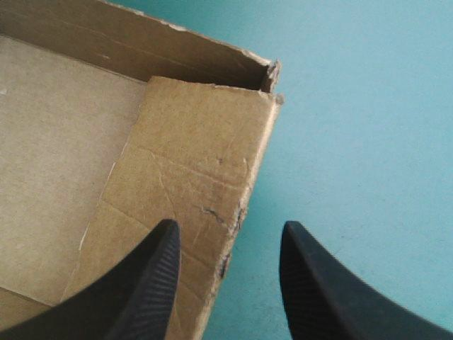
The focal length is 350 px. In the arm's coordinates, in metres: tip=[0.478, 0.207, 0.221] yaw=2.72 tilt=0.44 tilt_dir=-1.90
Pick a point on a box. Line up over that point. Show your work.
Box: pixel (126, 129)
Going straight down, the gripper lands at: (234, 212)
Gap right in the image ≈ -0.079 m
Gap up in the image ≈ 0.058 m
Image right, in the arm's axes = (cos(yaw), sin(yaw)) = (cos(2.72), sin(2.72)) = (-0.912, 0.409)
Image up, in the arm's axes = (-sin(yaw), cos(yaw)) = (-0.409, -0.912)
Move = gap right × image right + gap up × image up = -0.079 × (-0.912, 0.409) + 0.058 × (-0.409, -0.912) = (0.048, -0.085) m
New position = tip + move = (0.478, 0.207) + (0.048, -0.085) = (0.526, 0.122) m
Length of the move = √(0.048² + (-0.085)²) = 0.098 m
Lined up to begin with (within 0.02 m)? 0.098 ≥ 0.02, so no
